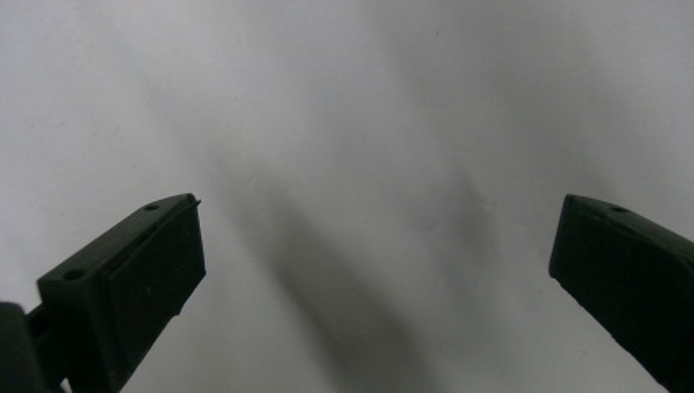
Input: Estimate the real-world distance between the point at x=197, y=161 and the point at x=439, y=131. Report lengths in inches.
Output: 3.3 in
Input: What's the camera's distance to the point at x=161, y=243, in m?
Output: 0.070 m
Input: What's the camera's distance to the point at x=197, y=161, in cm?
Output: 12.4 cm
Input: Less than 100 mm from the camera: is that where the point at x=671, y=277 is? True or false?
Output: true
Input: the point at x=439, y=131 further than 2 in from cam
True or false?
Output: true
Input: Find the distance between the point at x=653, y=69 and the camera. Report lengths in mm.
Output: 113 mm
